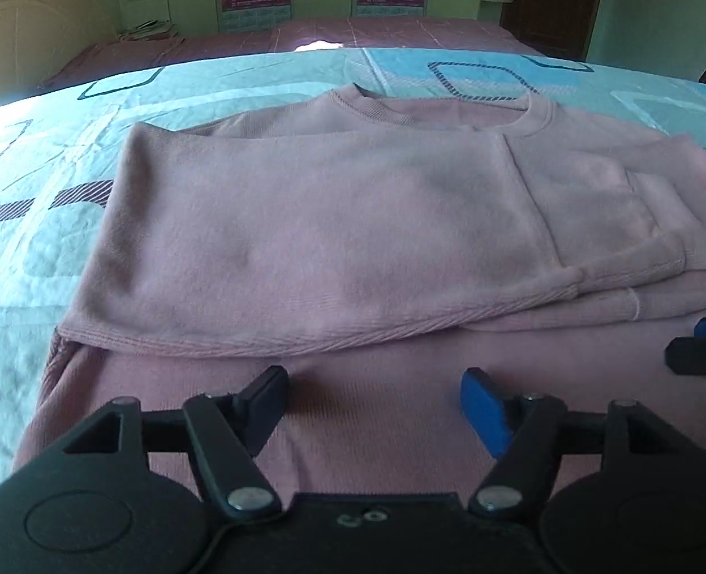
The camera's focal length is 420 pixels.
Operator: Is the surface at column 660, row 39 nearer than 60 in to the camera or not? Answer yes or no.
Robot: no
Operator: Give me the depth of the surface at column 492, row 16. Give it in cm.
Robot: 237.2
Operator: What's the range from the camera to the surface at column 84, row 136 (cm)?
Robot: 32.0
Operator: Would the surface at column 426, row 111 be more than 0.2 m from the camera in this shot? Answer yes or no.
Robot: yes
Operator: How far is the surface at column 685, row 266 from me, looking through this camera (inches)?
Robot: 7.7
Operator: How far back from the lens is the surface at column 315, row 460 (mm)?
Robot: 137
